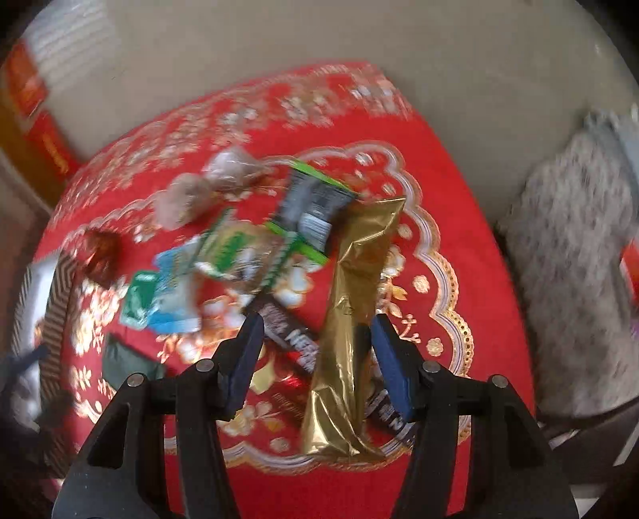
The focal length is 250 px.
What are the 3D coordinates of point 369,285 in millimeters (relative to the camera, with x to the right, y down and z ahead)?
(31, 14, 141)

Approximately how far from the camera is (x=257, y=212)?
0.677ft

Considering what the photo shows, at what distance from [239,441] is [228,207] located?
7.65 inches

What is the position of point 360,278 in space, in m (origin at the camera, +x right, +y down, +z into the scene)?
(0.025, 0.010, 0.139)

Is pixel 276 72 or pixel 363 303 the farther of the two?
pixel 276 72

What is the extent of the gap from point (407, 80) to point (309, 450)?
1.937 feet

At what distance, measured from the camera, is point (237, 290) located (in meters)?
0.175

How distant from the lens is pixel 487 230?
0.166 meters

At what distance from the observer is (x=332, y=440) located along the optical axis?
0.295 ft

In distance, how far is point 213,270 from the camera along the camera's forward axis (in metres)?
0.161

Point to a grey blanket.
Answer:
[575, 256]

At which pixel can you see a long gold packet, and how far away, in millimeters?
(352, 319), 119 millimeters

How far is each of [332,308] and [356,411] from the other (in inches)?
2.16

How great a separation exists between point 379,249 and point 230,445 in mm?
165

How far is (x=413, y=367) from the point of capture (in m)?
0.075

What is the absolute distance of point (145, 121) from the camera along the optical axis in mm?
406

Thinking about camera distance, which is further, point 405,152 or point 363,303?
point 405,152

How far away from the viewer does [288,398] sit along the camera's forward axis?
0.136 metres

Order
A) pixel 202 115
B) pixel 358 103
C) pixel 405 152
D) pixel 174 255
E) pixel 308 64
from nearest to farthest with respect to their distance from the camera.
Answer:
pixel 174 255, pixel 405 152, pixel 358 103, pixel 202 115, pixel 308 64
